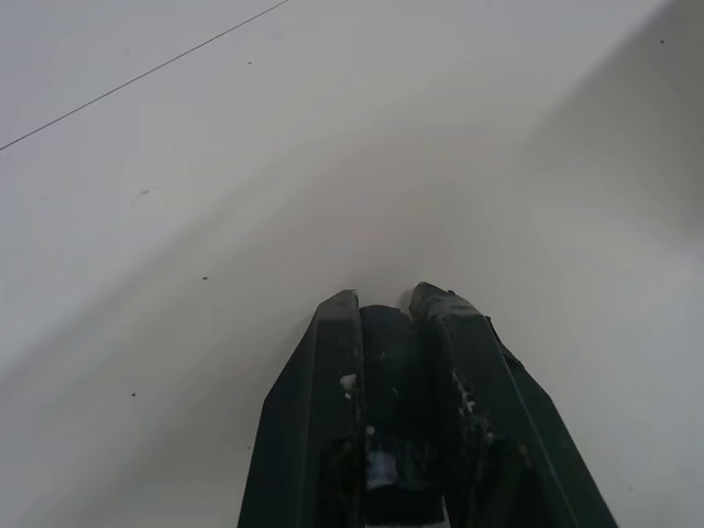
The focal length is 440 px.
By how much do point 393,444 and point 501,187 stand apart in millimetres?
79

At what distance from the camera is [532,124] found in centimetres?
12.9

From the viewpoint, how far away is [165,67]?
13.5 cm

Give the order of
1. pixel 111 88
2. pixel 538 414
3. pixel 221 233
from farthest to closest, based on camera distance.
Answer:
pixel 111 88 → pixel 221 233 → pixel 538 414

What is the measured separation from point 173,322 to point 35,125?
0.255 feet

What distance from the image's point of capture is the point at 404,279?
0.346ft

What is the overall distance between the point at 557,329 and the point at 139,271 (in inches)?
3.97

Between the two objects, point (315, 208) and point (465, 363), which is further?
point (315, 208)

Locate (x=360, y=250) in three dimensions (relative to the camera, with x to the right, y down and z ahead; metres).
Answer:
(0.002, -0.004, 0.109)

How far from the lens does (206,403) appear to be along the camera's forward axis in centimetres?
9.2

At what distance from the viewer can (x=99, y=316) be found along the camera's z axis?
0.100 m

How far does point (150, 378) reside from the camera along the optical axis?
0.309 ft

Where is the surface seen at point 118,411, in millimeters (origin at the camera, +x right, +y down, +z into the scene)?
(-49, 31, 91)

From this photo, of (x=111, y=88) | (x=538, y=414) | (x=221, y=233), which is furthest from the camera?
(x=111, y=88)

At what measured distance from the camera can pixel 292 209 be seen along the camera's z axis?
11.4 cm

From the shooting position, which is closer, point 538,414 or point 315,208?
point 538,414

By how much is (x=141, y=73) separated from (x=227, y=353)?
0.314 feet

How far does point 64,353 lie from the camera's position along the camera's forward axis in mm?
96

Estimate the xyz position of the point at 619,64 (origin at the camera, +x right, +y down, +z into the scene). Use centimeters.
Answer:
(9.0, -6.8, 14.3)

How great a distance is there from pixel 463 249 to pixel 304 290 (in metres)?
0.041

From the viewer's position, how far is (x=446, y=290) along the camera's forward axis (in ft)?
0.340

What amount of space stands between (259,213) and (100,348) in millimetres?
48
